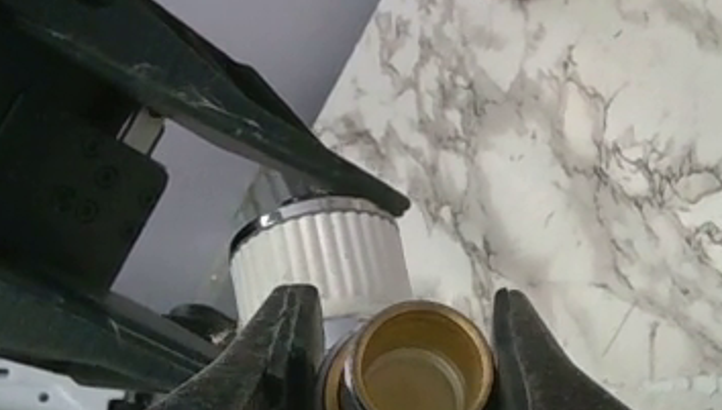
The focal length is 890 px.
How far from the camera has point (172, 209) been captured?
32.51 inches

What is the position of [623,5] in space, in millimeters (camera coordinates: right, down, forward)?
(139, -106, 456)

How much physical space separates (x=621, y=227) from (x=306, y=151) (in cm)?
26.9

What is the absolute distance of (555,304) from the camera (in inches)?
17.62

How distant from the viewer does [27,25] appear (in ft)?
0.608

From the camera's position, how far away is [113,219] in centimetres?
21.8

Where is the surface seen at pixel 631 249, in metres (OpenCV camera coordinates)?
(0.129, 0.021, 0.412)

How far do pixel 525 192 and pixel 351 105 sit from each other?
0.809 feet

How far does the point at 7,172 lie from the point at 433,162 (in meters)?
0.407

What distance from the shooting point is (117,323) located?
7.50 inches

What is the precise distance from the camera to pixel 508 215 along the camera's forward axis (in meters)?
0.499

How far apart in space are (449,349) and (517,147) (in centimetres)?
39.5

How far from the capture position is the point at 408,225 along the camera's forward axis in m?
0.587

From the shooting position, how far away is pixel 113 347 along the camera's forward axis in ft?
0.612

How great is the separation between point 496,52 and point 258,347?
462mm

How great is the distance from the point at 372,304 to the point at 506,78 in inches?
14.69

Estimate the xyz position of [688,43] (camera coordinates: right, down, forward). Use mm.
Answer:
(158, -77, 411)

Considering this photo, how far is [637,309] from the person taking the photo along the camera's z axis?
15.72 inches
